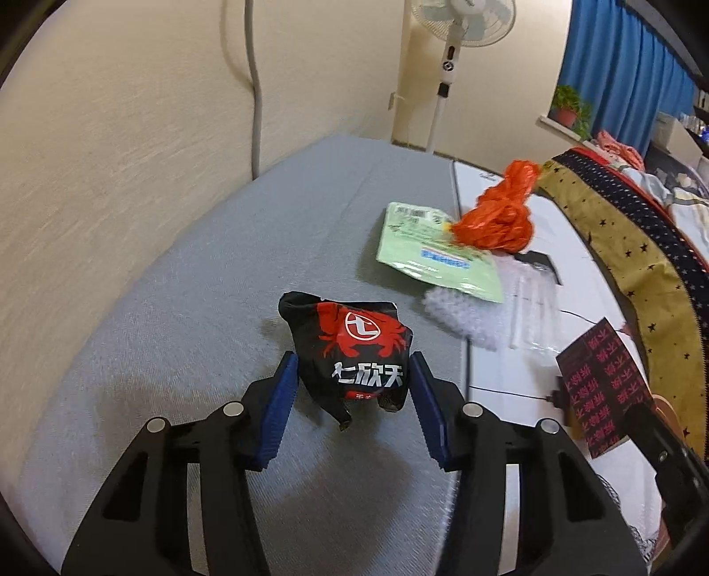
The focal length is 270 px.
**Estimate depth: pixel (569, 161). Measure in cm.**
Approx. 68.4 centimeters.

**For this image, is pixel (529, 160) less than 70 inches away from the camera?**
Yes.

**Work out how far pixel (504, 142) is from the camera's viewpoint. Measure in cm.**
Approx. 113.4 centimeters.

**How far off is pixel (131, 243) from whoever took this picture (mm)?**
Approx. 148 millimeters.

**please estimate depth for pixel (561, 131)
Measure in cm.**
Approx. 96.9 centimeters.

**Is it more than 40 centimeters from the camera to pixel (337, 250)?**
No.

